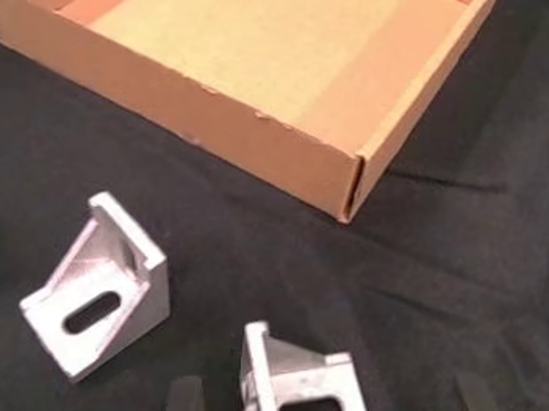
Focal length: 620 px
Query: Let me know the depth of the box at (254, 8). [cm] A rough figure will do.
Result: Approximately 35 centimetres.
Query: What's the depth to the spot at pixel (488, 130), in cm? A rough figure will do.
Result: About 31 centimetres from the camera.
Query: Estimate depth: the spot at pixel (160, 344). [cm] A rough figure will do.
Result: 22 centimetres from the camera.
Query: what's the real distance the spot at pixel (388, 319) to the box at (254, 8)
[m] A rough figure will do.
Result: ~0.20 metres
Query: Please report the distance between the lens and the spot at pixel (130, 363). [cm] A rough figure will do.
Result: About 21 centimetres from the camera.
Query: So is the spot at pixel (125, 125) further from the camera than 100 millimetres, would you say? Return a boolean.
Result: true
